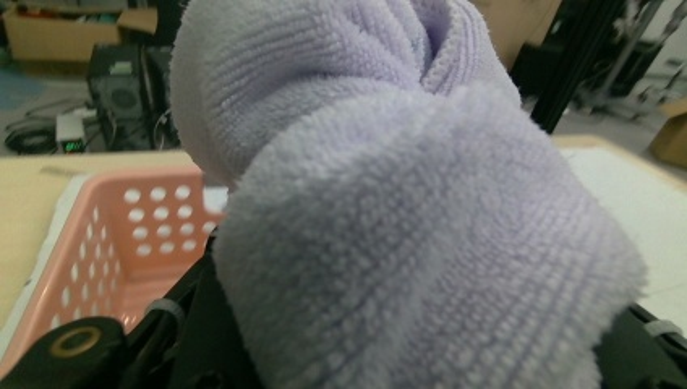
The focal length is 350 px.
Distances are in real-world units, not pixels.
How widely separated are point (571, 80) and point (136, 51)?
1.73m

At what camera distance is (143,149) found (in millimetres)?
1445

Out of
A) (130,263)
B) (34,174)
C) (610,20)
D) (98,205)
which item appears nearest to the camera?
(98,205)

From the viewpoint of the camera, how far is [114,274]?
232mm

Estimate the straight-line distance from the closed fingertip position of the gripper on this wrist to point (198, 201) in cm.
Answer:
17.7

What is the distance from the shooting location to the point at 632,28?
2.92m

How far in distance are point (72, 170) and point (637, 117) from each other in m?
3.95

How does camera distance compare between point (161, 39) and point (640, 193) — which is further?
point (161, 39)

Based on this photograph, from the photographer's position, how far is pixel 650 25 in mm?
3015

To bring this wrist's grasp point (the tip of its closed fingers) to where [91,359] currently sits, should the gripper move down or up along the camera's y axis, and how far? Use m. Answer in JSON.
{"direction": "down", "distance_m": 0.018}

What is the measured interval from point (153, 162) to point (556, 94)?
1.45 meters

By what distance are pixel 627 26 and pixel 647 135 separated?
0.96m

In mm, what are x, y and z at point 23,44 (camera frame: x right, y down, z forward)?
(-1849, -865, 2020)

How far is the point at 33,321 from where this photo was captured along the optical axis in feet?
0.47

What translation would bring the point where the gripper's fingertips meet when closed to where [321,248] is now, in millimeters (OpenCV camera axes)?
(-13, 0, -63)

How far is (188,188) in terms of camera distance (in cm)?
24.4

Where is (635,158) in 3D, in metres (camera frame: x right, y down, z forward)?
(0.546, -0.068, 0.652)

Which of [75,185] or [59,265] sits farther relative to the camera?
[75,185]

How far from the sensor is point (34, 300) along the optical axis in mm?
149

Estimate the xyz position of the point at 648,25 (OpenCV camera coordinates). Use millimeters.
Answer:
(2520, -1399, 2891)

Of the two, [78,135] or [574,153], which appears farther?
[78,135]

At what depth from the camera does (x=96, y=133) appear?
1.36m

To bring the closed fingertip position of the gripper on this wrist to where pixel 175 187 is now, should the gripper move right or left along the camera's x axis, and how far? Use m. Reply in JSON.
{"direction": "left", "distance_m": 0.125}

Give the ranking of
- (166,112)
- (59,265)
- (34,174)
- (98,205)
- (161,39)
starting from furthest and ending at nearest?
1. (161,39)
2. (166,112)
3. (34,174)
4. (98,205)
5. (59,265)

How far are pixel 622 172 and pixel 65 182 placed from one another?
29.86 inches

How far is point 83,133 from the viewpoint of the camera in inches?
51.74

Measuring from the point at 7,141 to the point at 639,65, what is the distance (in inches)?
188.22
